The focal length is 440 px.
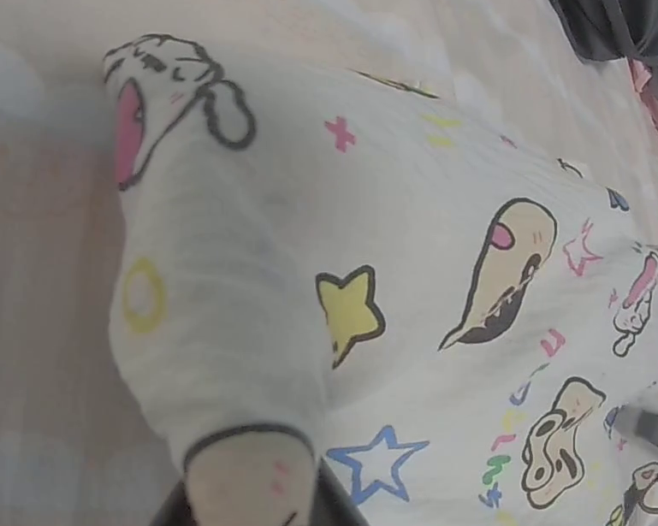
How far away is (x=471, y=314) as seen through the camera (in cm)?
10.9

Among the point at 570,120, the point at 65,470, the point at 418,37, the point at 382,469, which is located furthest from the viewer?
the point at 570,120

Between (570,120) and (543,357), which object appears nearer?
(543,357)

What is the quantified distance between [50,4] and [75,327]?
0.073 meters

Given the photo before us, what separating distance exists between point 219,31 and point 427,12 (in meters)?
0.111

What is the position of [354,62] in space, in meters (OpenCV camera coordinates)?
(0.010, -0.067, 0.141)

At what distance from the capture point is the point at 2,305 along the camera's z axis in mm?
69

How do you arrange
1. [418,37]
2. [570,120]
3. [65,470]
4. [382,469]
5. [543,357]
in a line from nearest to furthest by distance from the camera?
[65,470]
[382,469]
[543,357]
[418,37]
[570,120]

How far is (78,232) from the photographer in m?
0.080

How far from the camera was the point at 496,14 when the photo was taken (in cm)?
23.2

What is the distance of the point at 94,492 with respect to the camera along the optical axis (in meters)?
0.079

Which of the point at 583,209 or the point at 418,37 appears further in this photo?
the point at 418,37

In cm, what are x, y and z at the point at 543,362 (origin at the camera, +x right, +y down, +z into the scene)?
(6.5, 3.1, 12.9)

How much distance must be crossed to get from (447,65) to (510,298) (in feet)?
0.369

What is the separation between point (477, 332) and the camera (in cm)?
11.3

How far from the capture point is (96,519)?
78 mm

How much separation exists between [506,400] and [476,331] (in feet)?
0.091

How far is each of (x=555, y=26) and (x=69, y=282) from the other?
0.392 m

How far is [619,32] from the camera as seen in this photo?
33.2 cm

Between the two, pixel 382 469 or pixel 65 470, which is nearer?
pixel 65 470

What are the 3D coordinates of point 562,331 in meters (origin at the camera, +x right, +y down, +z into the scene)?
(0.072, 0.022, 0.131)

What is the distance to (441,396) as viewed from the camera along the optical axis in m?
0.110

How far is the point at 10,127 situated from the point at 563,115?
0.323m
